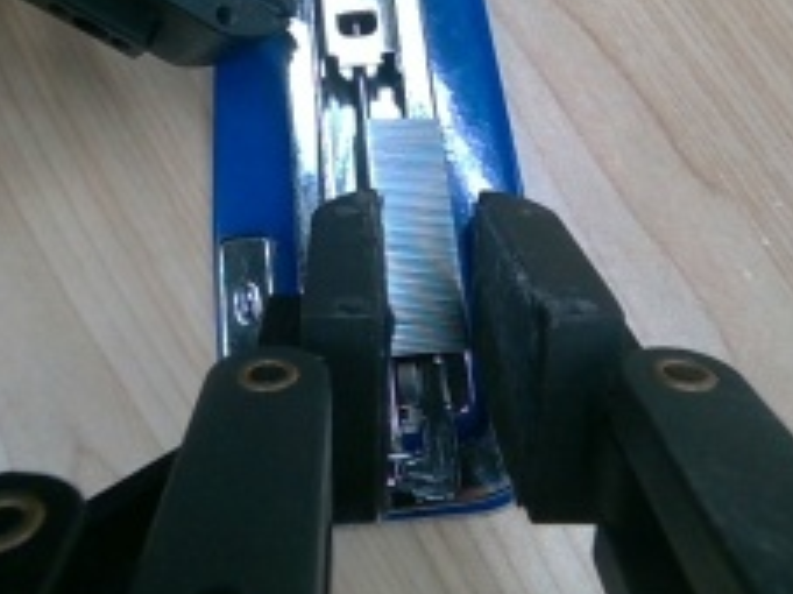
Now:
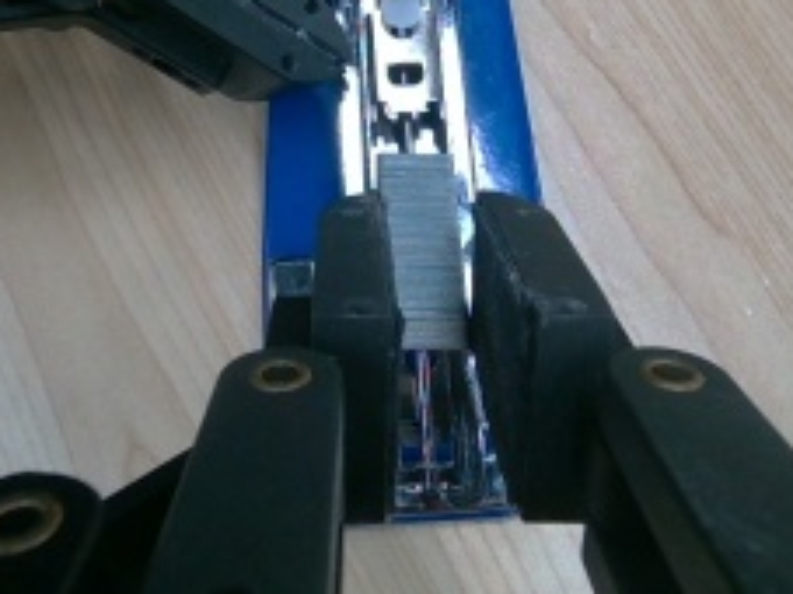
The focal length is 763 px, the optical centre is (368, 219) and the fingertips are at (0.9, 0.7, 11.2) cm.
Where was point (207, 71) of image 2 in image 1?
[136, 29]
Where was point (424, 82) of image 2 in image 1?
[378, 31]
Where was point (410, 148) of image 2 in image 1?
[366, 107]
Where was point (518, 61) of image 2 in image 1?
[486, 14]
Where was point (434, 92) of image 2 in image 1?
[390, 42]
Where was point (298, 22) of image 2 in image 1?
out of view
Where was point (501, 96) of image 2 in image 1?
[468, 50]
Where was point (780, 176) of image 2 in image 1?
[776, 127]
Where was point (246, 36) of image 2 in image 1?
out of view
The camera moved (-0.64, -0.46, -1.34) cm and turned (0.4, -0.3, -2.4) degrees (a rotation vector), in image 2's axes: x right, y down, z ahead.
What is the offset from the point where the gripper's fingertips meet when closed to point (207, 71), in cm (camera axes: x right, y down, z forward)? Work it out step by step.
In image 1: (136, 29)
Lens distortion: small
Without the rotation = (136, 29) rotated by (-0.4, 0.3, 2.4) degrees = (149, 26)
Shift in x = 149 − 207 = -58 px
Pixels from centre = 149 − 368 = -219 px
Depth = (focal length × move right − pixels from centre × move ahead) ÷ shift = (763 × (-0.64) − (-219) × (-1.34)) ÷ (-58) = (-488.32 − 293.46) ÷ (-58) = -781.78 ÷ (-58) = 13.5 cm
Right of the camera = (x − centre x) × depth ÷ focal length = (207 − 368) × 13.5 ÷ 763 = -2.8 cm
Down from the camera = (y − centre y) × depth ÷ focal length = (71 − 219) × 13.5 ÷ 763 = -2.6 cm
Offset = (right, down, depth) − fingertips = (-2.8, -2.6, 13.5) − (0.9, 0.7, 11.2) = (-3.7, -3.3, 2.3) cm
Between the fingers? no
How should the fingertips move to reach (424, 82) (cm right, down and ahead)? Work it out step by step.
In image 1: (378, 31)
Lens distortion: small
Without the rotation = (378, 31) rotated by (-0.4, 0.3, 2.4) degrees = (390, 37)
Shift in y = 37 − 82 = -45 px
Pixels from centre = 37 − 219 = -182 px
Depth = (focal length × move down − pixels from centre × move ahead) ÷ shift = (763 × (-0.46) − (-182) × (-1.34)) ÷ (-45) = (-350.98 − 243.88) ÷ (-45) = -594.86 ÷ (-45) = 13.2 cm
Right of the camera = (x − centre x) × depth ÷ focal length = (424 − 368) × 13.2 ÷ 763 = 1.0 cm
Down from the camera = (y − centre y) × depth ÷ focal length = (82 − 219) × 13.2 ÷ 763 = -2.4 cm
Offset = (right, down, depth) − fingertips = (1.0, -2.4, 13.2) − (0.9, 0.7, 11.2) = (0.1, -3.1, 2.0) cm
Between the fingers? no
